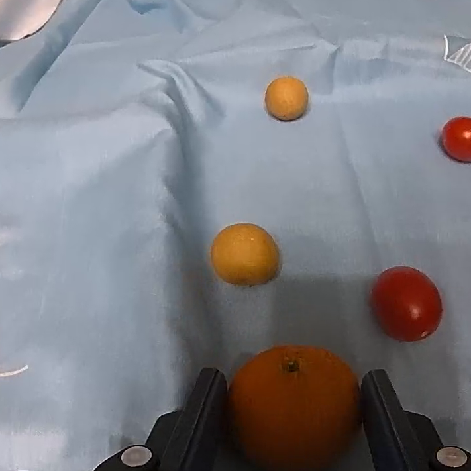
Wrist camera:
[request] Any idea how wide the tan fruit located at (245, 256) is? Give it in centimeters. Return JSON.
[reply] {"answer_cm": 2.6}
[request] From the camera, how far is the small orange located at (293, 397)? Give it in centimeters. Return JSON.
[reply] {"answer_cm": 10.7}
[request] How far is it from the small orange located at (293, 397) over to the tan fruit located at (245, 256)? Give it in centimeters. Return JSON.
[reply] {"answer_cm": 6.2}
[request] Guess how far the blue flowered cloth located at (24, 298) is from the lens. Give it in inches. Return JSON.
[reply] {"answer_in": 6.3}
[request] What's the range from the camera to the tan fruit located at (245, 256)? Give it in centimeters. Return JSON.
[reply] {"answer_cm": 15.1}
